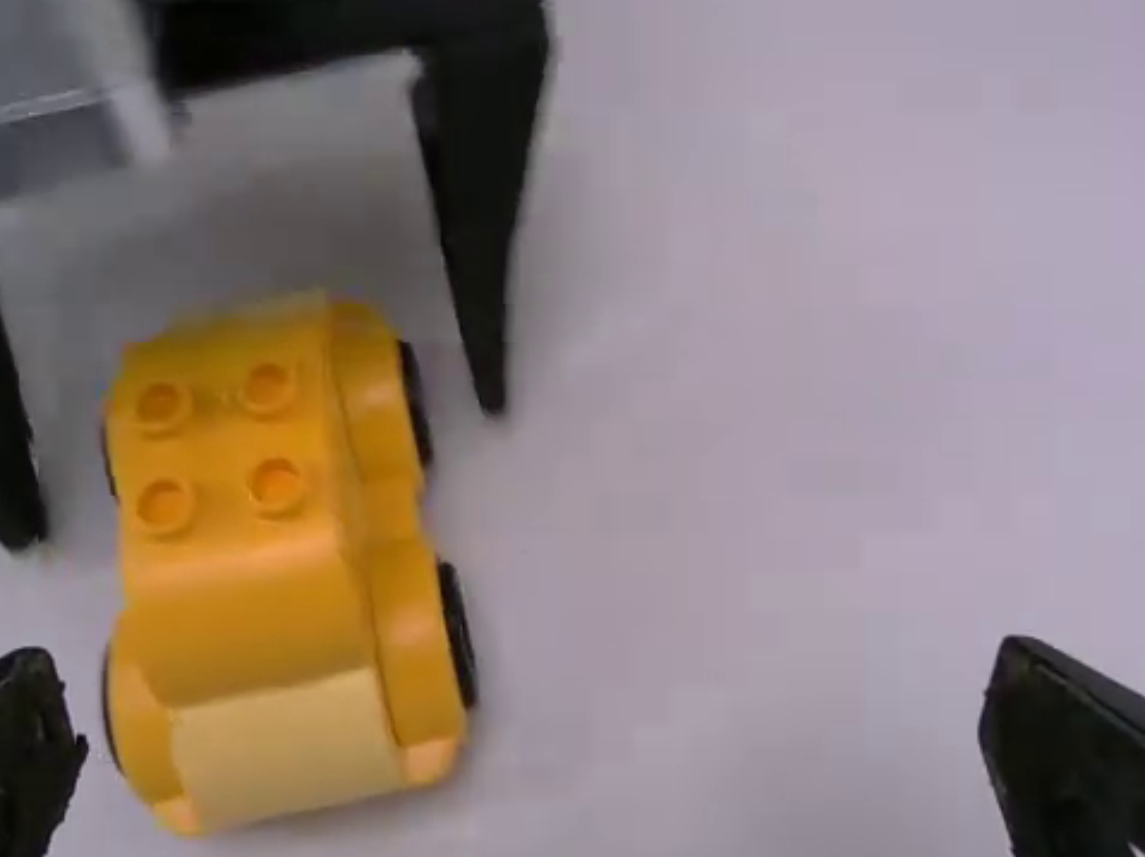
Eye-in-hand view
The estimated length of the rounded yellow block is 8.4 centimetres.
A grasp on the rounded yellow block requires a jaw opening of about 5.0 centimetres.
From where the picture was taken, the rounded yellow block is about 14.4 centimetres away.
